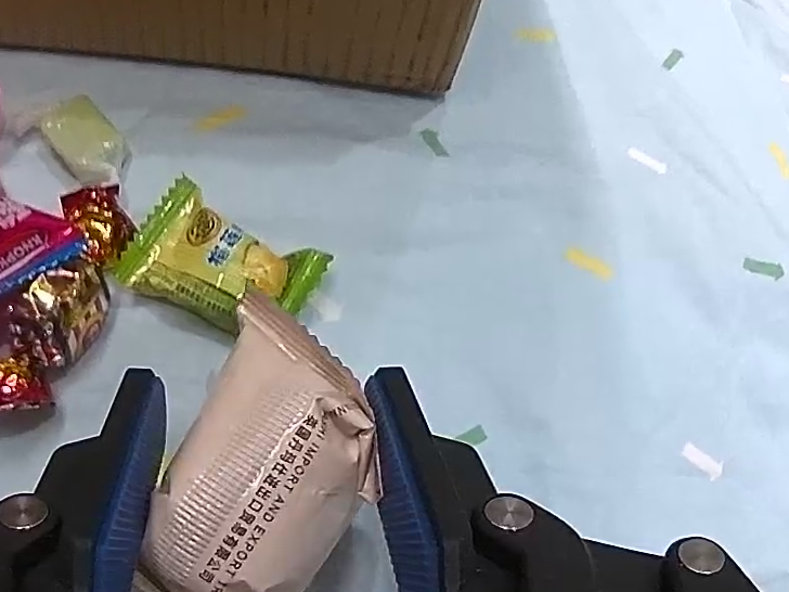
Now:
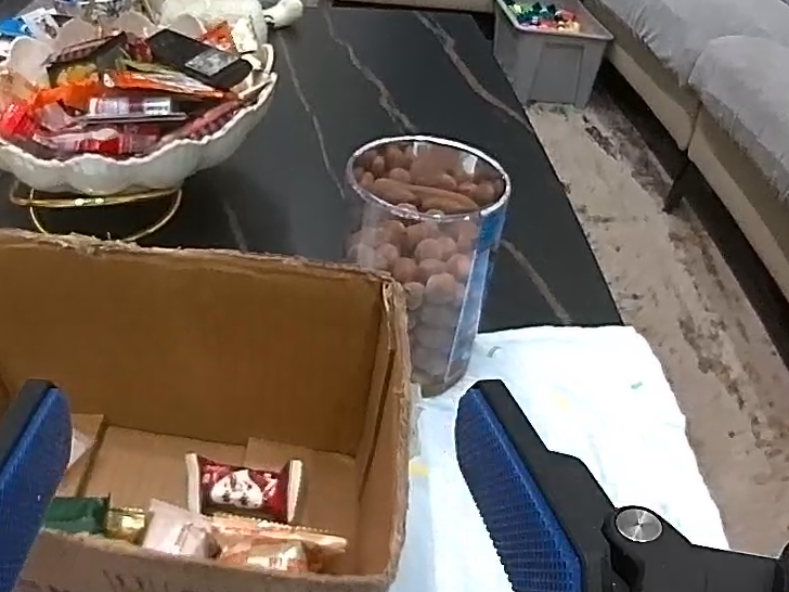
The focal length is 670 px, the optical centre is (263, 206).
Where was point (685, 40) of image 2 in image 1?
out of view
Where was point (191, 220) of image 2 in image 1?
out of view
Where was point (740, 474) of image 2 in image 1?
hidden
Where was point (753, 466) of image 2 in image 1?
hidden
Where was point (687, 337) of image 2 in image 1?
hidden
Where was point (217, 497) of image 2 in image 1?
out of view
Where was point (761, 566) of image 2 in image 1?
on the gripper
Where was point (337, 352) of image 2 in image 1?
out of view
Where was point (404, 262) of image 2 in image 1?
out of view
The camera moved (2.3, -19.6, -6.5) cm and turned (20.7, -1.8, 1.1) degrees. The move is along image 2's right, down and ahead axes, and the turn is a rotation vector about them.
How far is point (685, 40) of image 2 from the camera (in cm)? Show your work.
Match in image 1: out of view, so can't triangulate
Depth: about 109.7 cm
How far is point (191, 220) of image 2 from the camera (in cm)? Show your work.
Match in image 1: out of view, so can't triangulate
Depth: about 58.1 cm
